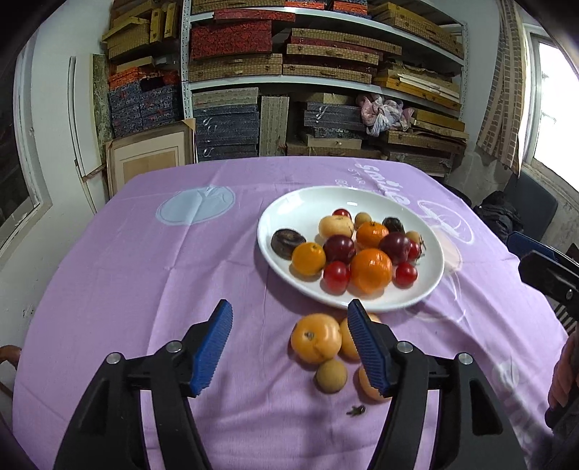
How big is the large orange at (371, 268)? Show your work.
Actual size ≈ 4.8 cm
Edges: (371, 248), (371, 293)
Apparent size = 293 − 248 = 45 px
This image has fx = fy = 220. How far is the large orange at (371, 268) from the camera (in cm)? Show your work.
Depth = focal length × actual size ÷ apparent size = 220 × 4.8 ÷ 45 = 23.5 cm
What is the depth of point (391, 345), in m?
0.075
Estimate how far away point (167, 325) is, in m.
0.203
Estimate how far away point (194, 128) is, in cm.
106.7
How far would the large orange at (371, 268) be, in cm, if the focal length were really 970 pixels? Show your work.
Depth = focal length × actual size ÷ apparent size = 970 × 4.8 ÷ 45 = 103.5 cm
